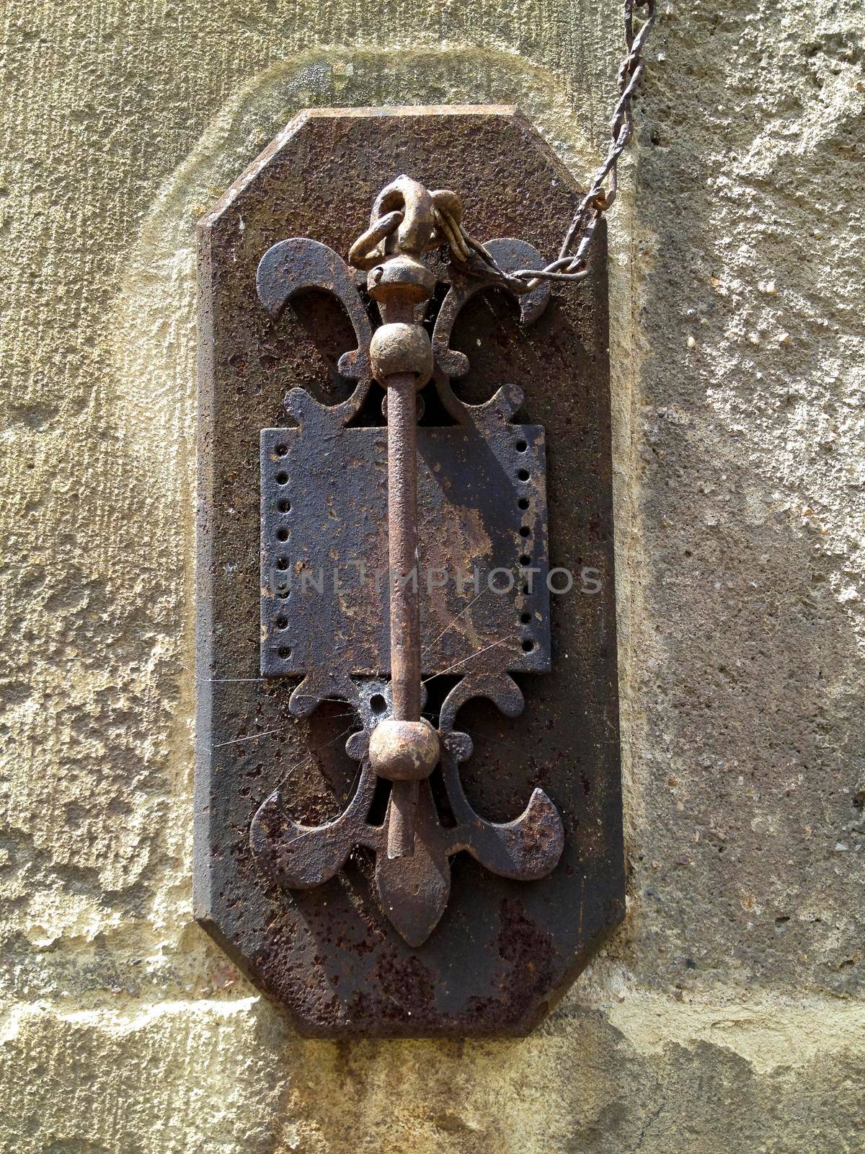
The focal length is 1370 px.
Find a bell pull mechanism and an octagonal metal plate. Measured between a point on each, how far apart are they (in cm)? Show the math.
Bell pull mechanism: at (407, 574), depth ≈ 46.3 cm
Octagonal metal plate: at (251, 710), depth ≈ 49.7 cm
Difference in the image plane ≈ 7.6 cm
Depth difference = 49.7 - 46.3 = 3.4 cm
Total distance = √(difference in the image plane² + depth difference²) = √(7.6² + 3.4²) = 8.3 cm
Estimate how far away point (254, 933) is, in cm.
48.4
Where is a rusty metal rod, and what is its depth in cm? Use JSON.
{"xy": [405, 580], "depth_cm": 46.2}
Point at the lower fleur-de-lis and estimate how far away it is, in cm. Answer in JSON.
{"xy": [432, 840], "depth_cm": 47.9}
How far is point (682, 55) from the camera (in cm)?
53.8
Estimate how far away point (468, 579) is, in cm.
49.6
